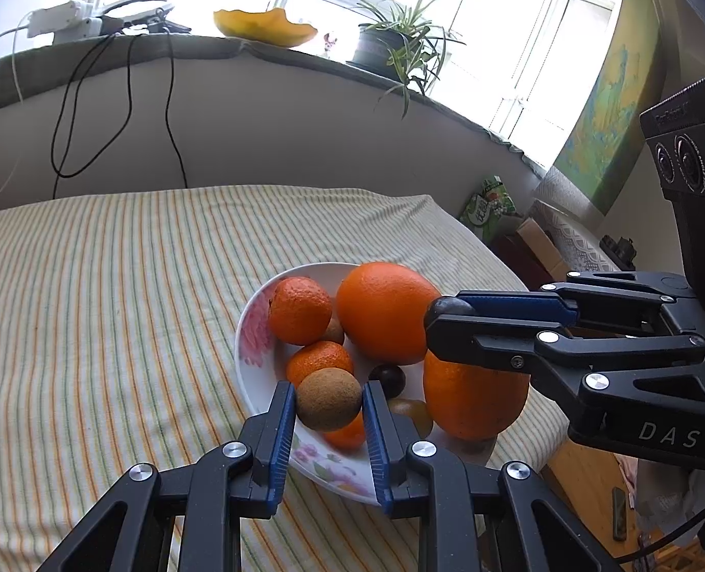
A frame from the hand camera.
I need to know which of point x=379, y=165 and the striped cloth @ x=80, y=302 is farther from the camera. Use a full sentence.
Of point x=379, y=165 and the striped cloth @ x=80, y=302, the camera is farther from point x=379, y=165.
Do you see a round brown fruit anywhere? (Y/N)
Y.
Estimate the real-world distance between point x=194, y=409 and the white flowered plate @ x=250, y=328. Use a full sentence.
The 3D distance between point x=194, y=409 and the white flowered plate @ x=250, y=328 comes to 5.7 centimetres.
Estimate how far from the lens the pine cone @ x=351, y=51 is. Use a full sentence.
I don't see the pine cone anywhere in the frame.
